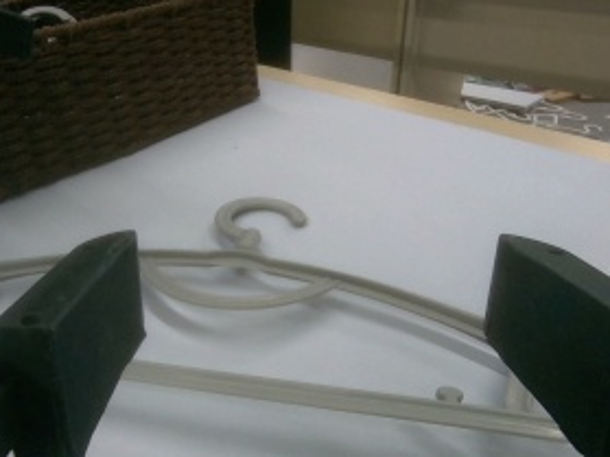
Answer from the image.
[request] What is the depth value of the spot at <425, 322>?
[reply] 10.5 inches.
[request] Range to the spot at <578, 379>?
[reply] 3.3 inches.
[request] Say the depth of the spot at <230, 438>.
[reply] 8.2 inches.
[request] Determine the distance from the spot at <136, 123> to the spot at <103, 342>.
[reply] 15.6 inches.
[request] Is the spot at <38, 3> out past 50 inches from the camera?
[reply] No.
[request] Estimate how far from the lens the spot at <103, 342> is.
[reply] 3.0 inches.
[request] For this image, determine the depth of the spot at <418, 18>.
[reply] 67.0 inches.
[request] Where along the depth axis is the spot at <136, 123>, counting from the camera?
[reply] 17.0 inches.
